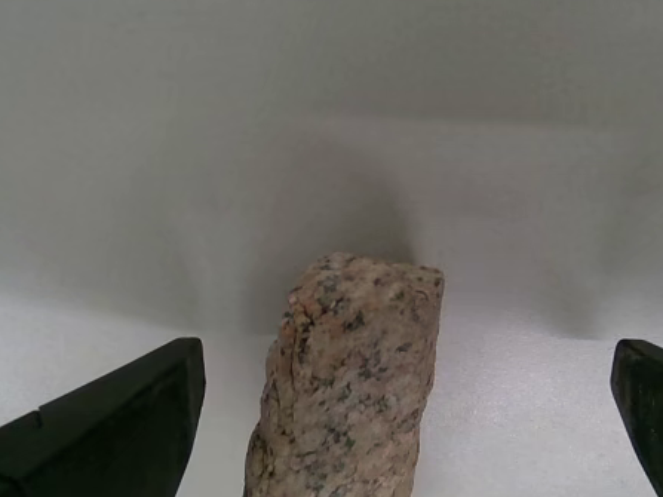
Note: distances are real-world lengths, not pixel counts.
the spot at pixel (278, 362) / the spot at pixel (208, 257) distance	4.0cm
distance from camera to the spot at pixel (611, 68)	10.4cm
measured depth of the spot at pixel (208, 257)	12.0cm
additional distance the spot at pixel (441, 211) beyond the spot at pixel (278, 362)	2.6cm
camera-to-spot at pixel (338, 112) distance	11.0cm
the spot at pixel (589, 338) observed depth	11.7cm
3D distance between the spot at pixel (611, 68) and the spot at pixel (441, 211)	3.9cm
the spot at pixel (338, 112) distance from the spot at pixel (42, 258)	6.9cm
